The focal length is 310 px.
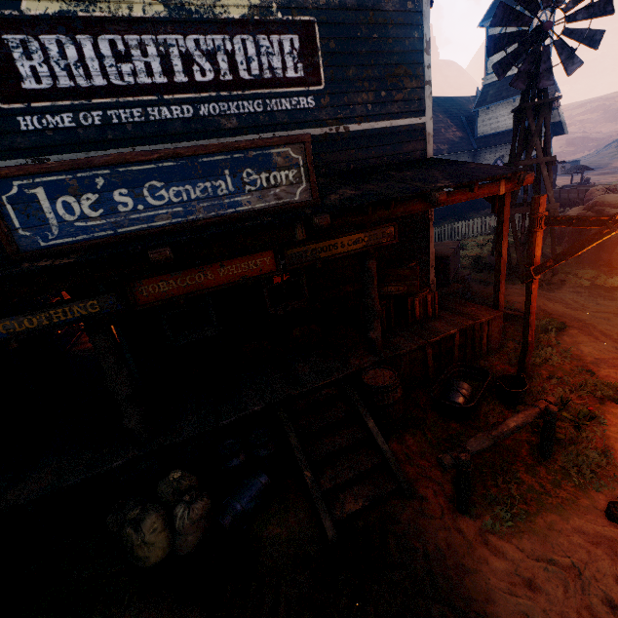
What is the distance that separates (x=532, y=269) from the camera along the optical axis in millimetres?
5042

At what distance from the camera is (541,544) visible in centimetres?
347

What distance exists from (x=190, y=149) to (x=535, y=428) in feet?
20.5

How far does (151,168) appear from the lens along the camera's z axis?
349cm

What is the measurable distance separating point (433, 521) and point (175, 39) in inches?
306

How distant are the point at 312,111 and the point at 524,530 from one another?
281 inches

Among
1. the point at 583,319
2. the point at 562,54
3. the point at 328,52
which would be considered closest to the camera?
the point at 328,52

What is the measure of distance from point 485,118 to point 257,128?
27756 mm

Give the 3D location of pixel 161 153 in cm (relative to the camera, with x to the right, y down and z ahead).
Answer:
(-164, -173, 347)

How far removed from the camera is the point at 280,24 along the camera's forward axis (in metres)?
5.33

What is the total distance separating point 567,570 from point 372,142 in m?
7.13

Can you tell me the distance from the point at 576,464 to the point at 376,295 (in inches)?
141

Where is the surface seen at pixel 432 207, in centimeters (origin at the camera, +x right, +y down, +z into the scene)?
(199, -164, 503)

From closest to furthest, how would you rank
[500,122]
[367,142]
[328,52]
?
1. [328,52]
2. [367,142]
3. [500,122]

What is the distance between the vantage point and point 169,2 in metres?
4.67

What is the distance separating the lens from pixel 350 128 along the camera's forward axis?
6.25 m

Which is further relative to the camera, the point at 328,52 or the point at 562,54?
the point at 562,54

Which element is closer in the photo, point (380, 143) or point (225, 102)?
point (225, 102)

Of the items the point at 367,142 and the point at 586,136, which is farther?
the point at 586,136

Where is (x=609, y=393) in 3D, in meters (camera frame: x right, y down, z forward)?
(5.04, 1.41, 5.23)

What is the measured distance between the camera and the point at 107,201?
11.2ft

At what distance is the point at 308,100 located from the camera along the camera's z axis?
582 centimetres

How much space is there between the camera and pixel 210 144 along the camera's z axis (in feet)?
11.9
